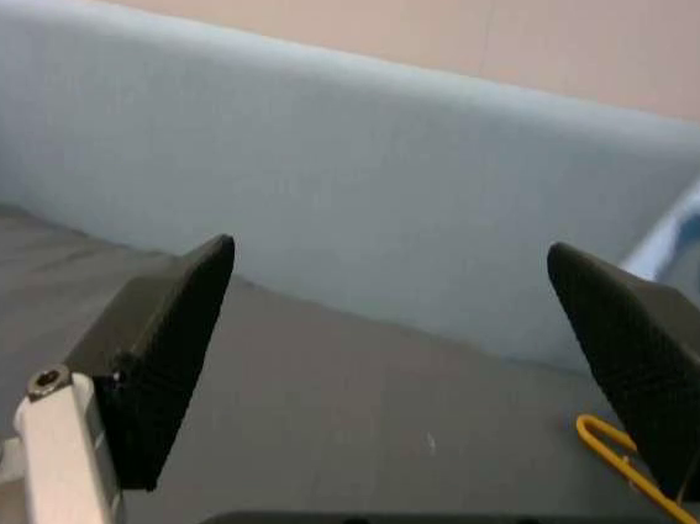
The depth at the surface at (273,136) is 0.80 meters.
The range from the camera to the surface at (303,247) is 0.83 meters.
The estimated depth of the surface at (164,95) from the camera is 0.81 meters.
